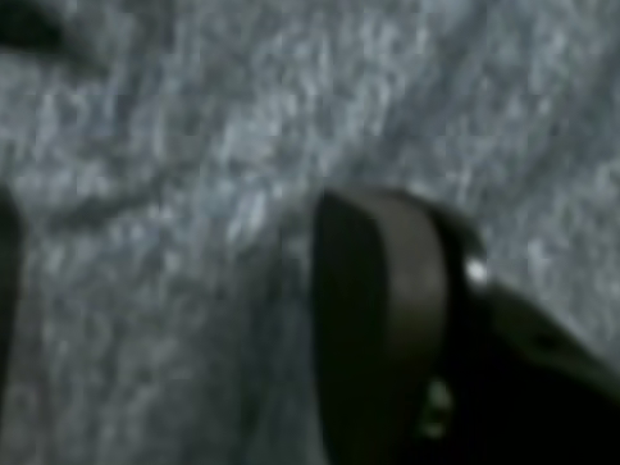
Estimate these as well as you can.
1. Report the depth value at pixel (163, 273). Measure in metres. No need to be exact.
0.12
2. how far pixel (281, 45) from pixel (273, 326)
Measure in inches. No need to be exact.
2
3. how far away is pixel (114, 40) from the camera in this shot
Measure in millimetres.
120
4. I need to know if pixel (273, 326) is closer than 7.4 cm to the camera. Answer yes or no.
no
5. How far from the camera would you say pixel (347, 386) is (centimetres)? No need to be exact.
9
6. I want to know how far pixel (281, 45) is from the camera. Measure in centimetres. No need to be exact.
13
